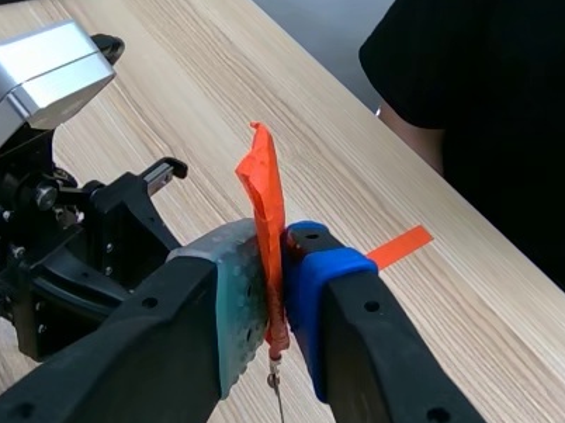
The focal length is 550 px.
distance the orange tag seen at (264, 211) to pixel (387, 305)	35 millimeters
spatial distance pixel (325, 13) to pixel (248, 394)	700 millimeters
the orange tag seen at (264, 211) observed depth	112 millimeters
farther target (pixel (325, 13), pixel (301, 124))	pixel (325, 13)
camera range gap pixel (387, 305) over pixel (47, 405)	22 millimeters
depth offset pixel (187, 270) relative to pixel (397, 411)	35 millimeters
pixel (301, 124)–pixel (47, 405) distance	538 millimeters
